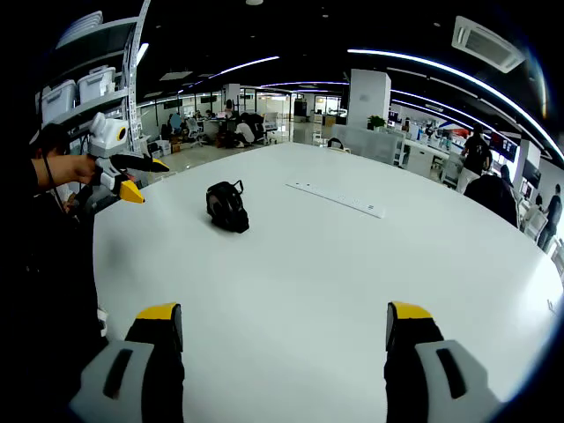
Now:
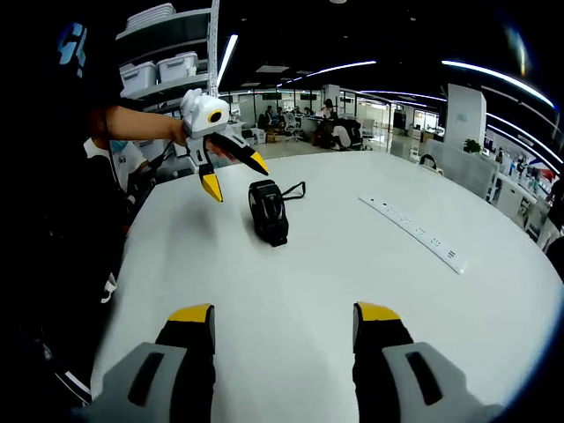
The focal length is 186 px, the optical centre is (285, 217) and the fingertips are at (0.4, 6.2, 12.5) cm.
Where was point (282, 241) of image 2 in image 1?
[245, 227]
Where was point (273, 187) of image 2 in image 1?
[230, 186]
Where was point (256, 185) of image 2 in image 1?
[216, 187]
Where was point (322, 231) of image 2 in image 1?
[270, 214]
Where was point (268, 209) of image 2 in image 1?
[232, 204]
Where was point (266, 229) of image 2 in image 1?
[231, 221]
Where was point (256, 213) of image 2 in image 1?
[220, 210]
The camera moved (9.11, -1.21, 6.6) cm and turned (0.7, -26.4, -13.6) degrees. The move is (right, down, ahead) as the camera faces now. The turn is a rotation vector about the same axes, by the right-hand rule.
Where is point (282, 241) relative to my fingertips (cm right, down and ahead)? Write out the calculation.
Match in image 1: (245, 227)
Lens distortion: small
Corrected for the turn = (245, 227) rotated by (-0.7, 26.4, 13.6) degrees = (330, 230)
Parallax in x = 330 - 282 = 48 px
Pixels from centre = 330 - 285 = 45 px
Depth = (focal length * move right - pixels from centre * move ahead) / parallax = (186 * 9.11 - 45 * 6.6) / 48 = (1694.46 - 297) / 48 = 1397.46 / 48 = 29.1 cm
Right of the camera = (x - centre x) * depth / focal length = (282 - 285) * 29.1 / 186 = -0.5 cm
Down from the camera = (y - centre y) * depth / focal length = (241 - 217) * 29.1 / 186 = 3.8 cm
Offset = (right, down, depth) - fingertips = (-0.5, 3.8, 29.1) - (0.4, 6.2, 12.5) = (-0.9, -2.4, 16.6) cm
Would closing now pinch that exact spot? no
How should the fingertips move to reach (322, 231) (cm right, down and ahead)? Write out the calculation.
Match in image 1: (270, 214)
Lens distortion: small
Corrected for the turn = (270, 214) rotated by (-0.7, 26.4, 13.6) degrees = (359, 223)
Parallax in x = 359 - 322 = 37 px
Pixels from centre = 359 - 285 = 74 px
Depth = (focal length * move right - pixels from centre * move ahead) / parallax = (186 * 9.11 - 74 * 6.6) / 37 = (1694.46 - 488.4) / 37 = 1206.06 / 37 = 32.6 cm
Right of the camera = (x - centre x) * depth / focal length = (322 - 285) * 32.6 / 186 = 6.5 cm
Down from the camera = (y - centre y) * depth / focal length = (231 - 217) * 32.6 / 186 = 2.5 cm
Offset = (right, down, depth) - fingertips = (6.5, 2.5, 32.6) - (0.4, 6.2, 12.5) = (6.1, -3.7, 20.1) cm
Would closing now pinch that exact spot? no
